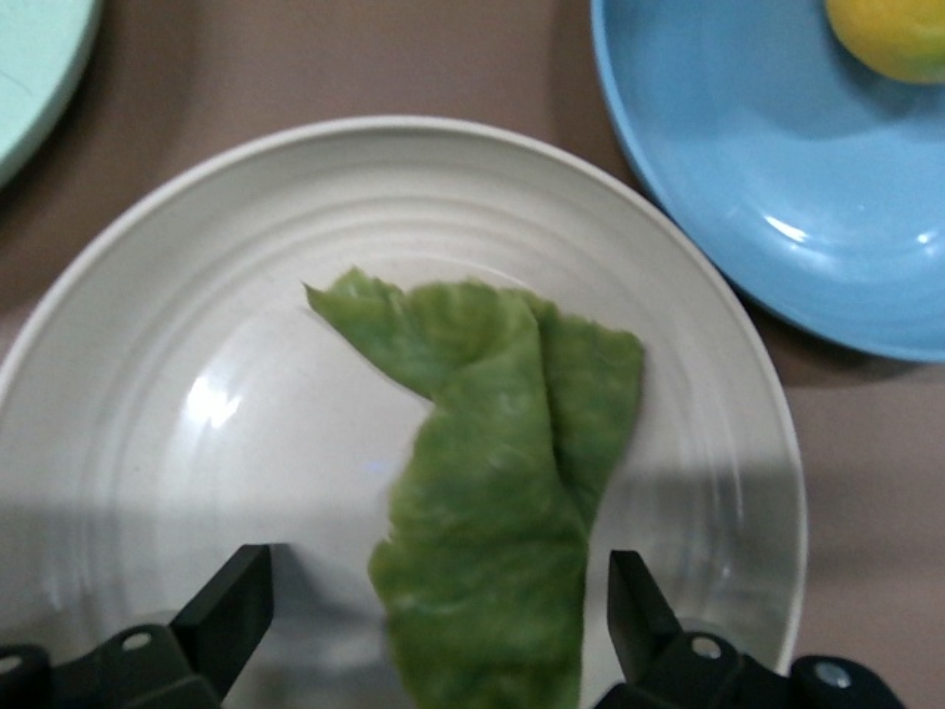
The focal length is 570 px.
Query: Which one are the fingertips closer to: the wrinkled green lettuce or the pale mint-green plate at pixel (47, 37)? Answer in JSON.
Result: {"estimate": "wrinkled green lettuce"}
